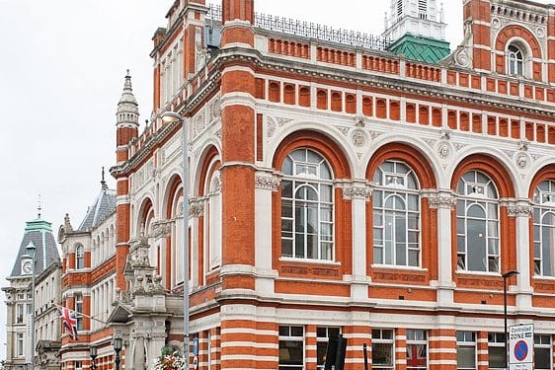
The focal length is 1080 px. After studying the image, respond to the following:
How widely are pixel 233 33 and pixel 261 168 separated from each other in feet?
16.9

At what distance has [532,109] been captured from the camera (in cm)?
4608

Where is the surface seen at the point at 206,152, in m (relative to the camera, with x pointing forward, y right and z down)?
(43.59, -2.84, -1.31)

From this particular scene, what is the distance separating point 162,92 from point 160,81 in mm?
827

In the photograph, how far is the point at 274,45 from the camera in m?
41.5

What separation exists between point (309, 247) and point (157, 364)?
7.47 m

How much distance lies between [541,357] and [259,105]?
16.3m

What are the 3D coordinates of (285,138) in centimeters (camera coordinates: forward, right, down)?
(4142, 32, -178)

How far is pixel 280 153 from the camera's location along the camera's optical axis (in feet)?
136

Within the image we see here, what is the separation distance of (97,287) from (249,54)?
36.4m

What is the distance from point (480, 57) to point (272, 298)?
1447 cm

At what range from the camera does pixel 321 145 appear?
42227mm

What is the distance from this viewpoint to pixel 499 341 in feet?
146

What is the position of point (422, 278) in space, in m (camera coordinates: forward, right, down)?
(43.30, 5.84, 3.79)

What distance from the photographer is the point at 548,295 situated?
45.6 meters

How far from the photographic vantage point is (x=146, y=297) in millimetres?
44935

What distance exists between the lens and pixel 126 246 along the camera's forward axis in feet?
187

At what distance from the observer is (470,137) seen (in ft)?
147
